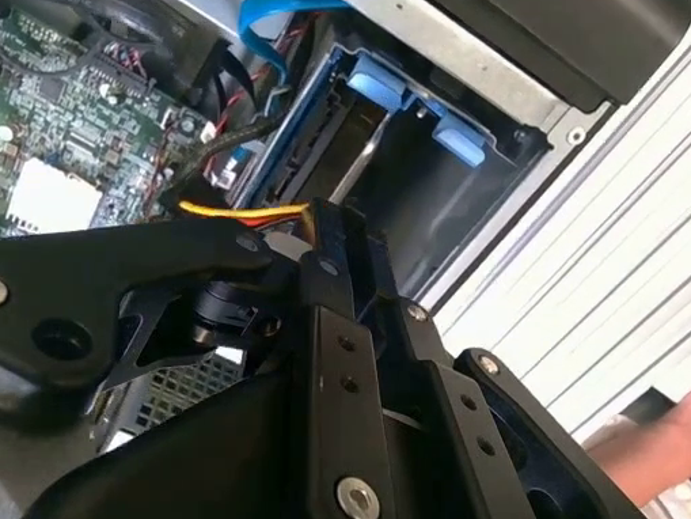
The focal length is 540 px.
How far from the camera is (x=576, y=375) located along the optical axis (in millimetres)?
416

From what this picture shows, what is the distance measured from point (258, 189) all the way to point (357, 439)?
0.122 metres

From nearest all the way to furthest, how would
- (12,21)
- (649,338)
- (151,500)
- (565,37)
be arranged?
(151,500), (565,37), (12,21), (649,338)

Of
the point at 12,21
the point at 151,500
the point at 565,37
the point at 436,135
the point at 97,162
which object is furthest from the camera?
the point at 97,162

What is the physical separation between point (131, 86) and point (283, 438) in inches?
10.24

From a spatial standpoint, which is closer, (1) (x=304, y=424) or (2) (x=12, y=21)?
(1) (x=304, y=424)

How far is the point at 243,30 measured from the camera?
0.159m

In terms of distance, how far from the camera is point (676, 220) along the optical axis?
350 millimetres

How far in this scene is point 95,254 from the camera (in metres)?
0.085

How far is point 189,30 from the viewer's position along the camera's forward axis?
0.132 m

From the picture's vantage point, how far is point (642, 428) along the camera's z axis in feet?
1.939

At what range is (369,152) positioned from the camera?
174 mm

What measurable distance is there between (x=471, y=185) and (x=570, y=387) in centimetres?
28.7

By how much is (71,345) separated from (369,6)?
4.20 inches

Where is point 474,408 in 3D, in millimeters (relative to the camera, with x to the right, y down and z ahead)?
(22, 26, 95)

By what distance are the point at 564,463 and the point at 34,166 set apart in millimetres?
313

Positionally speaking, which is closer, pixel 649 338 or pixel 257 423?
pixel 257 423

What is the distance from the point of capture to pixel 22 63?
0.912 feet

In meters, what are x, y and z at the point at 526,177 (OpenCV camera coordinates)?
(0.053, -0.024, 0.161)

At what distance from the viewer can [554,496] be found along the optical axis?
0.315 feet

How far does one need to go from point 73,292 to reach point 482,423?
67 mm

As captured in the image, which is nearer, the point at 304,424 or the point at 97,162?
the point at 304,424

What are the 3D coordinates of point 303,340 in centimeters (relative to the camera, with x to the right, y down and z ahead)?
(-0.7, 1.4, 9.3)
